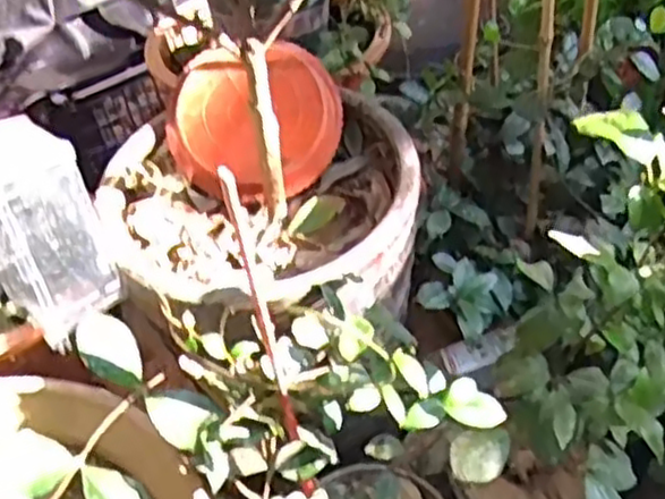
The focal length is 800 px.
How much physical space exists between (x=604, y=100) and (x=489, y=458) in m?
0.746

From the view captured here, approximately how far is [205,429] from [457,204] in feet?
1.727

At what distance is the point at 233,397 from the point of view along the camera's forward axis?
1.973 ft

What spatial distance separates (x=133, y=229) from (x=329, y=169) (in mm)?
223

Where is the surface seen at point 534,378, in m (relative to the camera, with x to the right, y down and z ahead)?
(0.173, 0.110, 0.684)

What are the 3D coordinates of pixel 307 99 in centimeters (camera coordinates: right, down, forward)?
(-2.7, -16.2, 87.0)

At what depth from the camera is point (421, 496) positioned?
2.788 ft

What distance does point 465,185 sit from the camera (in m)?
1.082

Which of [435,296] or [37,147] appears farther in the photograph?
[435,296]

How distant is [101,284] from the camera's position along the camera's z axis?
28.44 inches

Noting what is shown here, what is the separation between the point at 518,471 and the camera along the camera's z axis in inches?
34.98

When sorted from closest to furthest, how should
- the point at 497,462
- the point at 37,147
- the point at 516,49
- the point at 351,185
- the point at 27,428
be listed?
1. the point at 497,462
2. the point at 37,147
3. the point at 27,428
4. the point at 351,185
5. the point at 516,49

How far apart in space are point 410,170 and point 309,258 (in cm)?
13.1

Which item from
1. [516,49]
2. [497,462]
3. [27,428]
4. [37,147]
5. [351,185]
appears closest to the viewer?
[497,462]

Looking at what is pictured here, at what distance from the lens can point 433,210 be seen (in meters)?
1.005

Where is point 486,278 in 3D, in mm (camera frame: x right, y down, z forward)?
(175, 33, 909)

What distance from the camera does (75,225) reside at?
0.706 meters

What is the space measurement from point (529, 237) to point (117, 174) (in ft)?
1.718

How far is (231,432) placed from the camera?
586 millimetres

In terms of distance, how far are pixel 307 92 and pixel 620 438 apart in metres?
0.473

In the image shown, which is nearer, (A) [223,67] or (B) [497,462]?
(B) [497,462]

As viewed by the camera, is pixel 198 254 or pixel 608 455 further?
pixel 198 254

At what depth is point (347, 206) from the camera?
854 mm
